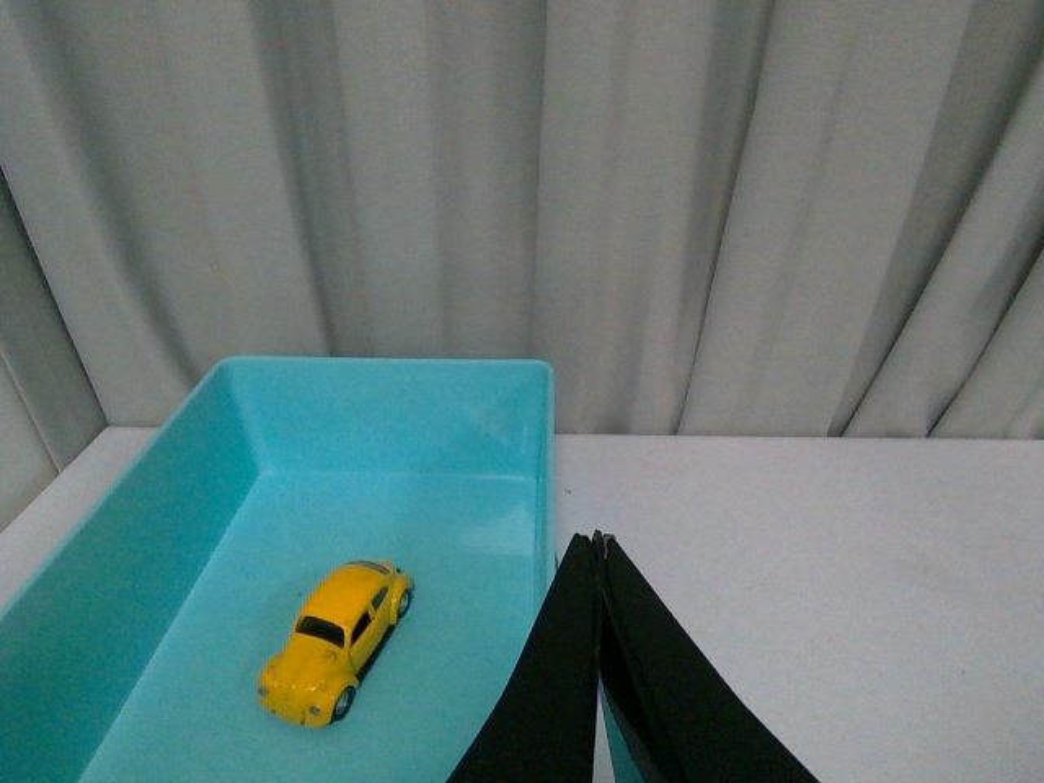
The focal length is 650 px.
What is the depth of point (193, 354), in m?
0.537
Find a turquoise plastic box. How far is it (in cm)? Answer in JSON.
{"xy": [296, 468], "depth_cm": 52.0}
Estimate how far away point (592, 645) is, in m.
0.074
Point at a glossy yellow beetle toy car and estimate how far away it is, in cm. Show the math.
Location: (356, 604)
Edge pixels: (288, 720), (380, 562)
Apparent size = √((380 - 288)² + (720 - 562)²) = 183 px
True size ≈ 9.5 cm
Distance = focal length · true size / apparent size = 650 · 9.5 / 183 = 33.7 cm
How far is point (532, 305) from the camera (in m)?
0.502
